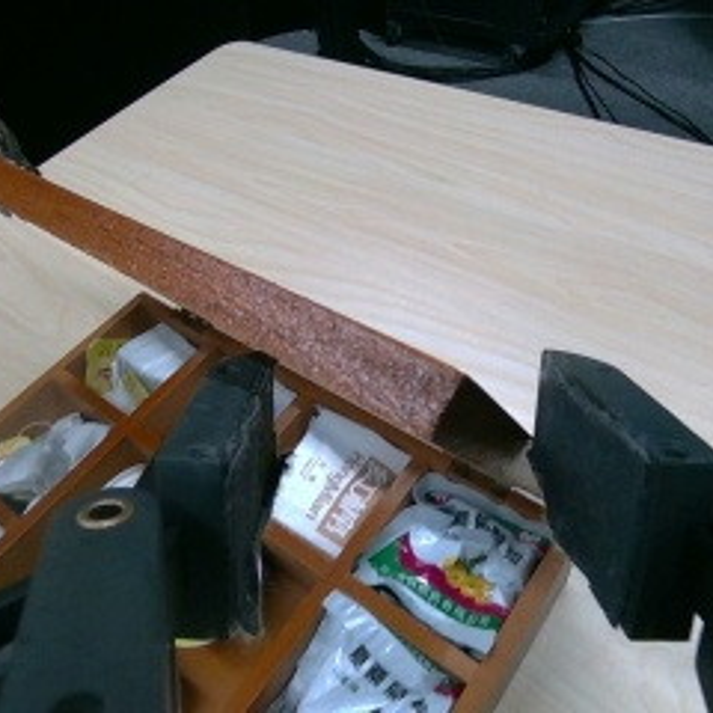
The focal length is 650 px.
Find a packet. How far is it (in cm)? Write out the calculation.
Position in the image: (453, 557)
Edges: (418, 617), (485, 497)
Size in the image = √((485 - 418)² + (617 - 497)²) = 137 px
True size ≈ 5.3 cm
Distance from the camera = focal length · true size / size in the image = 650 · 5.3 / 137 = 25.1 cm
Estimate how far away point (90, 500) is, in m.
0.07
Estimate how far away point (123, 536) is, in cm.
6.3
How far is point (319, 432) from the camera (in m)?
0.29
